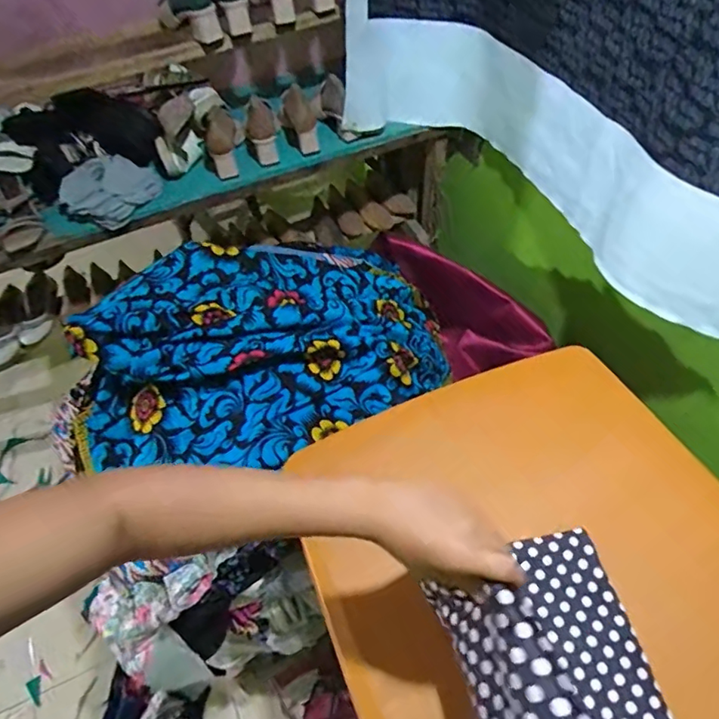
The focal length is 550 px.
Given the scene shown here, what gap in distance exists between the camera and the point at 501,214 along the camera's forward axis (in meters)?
1.55

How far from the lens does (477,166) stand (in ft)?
5.02

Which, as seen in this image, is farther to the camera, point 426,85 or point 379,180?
point 379,180

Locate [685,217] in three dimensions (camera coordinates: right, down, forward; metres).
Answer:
(0.502, -0.219, 0.840)

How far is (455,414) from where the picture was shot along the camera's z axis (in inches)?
29.17

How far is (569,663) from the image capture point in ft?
1.77

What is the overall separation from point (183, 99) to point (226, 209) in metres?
0.98

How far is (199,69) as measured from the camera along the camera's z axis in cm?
129.2

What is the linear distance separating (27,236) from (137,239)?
52.6 cm

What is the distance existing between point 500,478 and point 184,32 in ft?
3.65

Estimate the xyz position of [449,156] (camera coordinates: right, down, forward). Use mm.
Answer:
(252, -565, 1520)

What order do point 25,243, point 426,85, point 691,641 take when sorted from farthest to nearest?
point 426,85 > point 25,243 > point 691,641

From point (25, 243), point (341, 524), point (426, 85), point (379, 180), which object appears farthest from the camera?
point (379, 180)

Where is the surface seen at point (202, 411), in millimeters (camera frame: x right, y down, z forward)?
(-243, 80, 842)

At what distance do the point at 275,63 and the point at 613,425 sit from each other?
142.6 cm

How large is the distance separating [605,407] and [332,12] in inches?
41.70

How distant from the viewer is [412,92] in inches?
52.99

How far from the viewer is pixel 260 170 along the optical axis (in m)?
1.31

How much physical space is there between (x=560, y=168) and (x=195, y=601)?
3.394ft

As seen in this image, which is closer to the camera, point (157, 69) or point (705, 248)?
point (705, 248)

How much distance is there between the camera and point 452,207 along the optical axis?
161.6 cm

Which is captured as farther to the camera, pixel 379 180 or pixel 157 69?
pixel 379 180

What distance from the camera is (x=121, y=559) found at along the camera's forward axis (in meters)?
0.36
